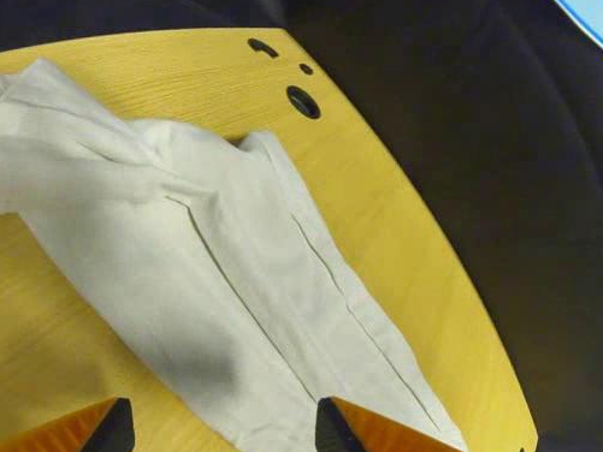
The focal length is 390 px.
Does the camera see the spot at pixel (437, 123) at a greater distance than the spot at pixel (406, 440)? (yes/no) Yes.
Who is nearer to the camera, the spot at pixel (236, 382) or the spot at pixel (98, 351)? spot at pixel (98, 351)
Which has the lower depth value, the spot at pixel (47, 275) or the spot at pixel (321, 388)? spot at pixel (47, 275)
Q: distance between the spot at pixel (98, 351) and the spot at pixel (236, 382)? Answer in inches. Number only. 3.3
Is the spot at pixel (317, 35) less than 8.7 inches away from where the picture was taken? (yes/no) No.
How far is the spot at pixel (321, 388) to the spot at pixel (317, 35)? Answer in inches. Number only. 21.1
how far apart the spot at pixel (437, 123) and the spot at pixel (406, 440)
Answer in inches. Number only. 19.0
